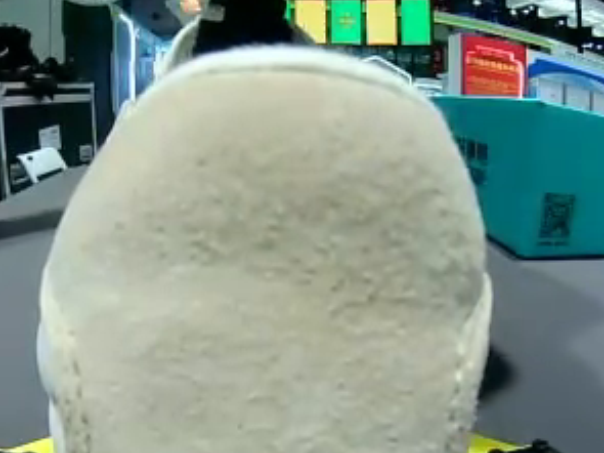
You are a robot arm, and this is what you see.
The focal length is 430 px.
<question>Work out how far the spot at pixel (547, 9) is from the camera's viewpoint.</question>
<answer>roughly 6279 mm</answer>
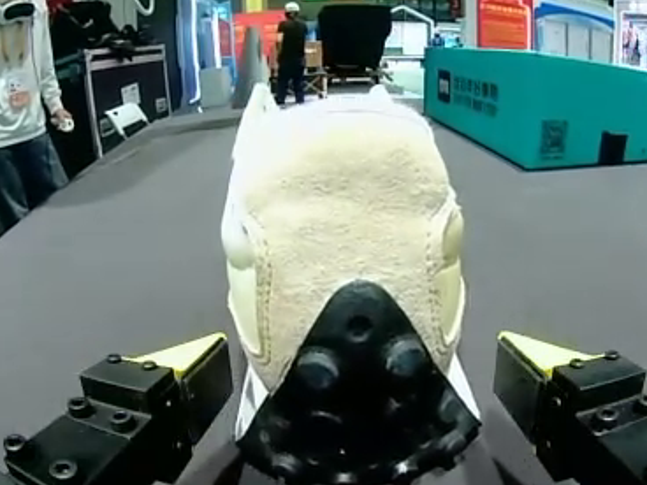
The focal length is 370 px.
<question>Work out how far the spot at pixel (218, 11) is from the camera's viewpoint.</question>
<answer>roughly 5745 mm</answer>
